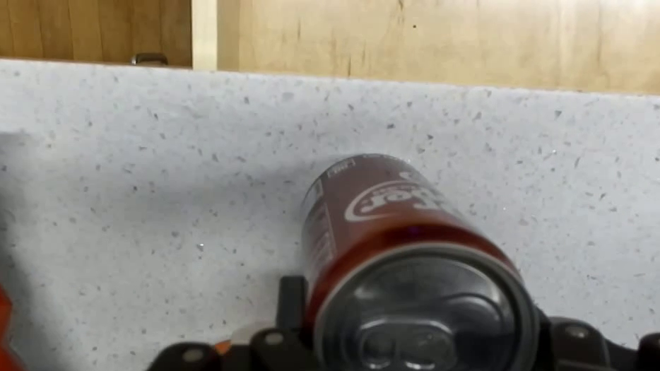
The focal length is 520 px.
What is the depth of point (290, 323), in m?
0.133
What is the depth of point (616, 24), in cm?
33.4
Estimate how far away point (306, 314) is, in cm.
12.7
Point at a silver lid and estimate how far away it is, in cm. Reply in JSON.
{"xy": [427, 324], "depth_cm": 12.1}
